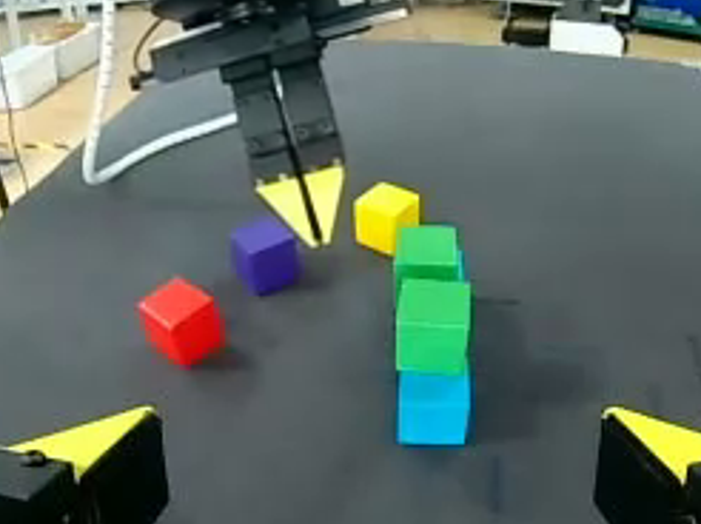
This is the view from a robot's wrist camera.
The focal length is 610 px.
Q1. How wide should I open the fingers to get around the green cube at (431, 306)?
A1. 0.029m.

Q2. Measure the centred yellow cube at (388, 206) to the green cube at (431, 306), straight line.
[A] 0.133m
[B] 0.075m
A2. A

